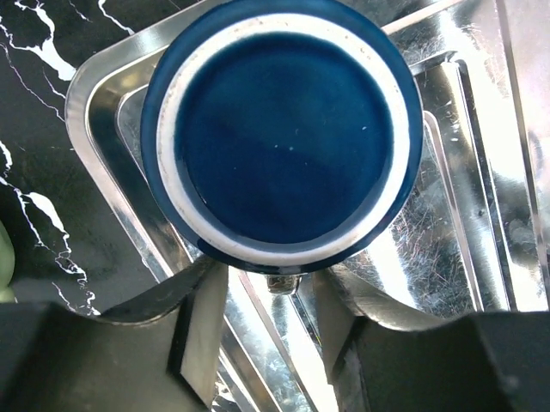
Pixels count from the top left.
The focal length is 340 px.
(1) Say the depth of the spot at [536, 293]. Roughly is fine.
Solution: ~21 cm
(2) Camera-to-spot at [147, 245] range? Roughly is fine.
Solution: ~19 cm
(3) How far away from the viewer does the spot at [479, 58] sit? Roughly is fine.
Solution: ~16 cm
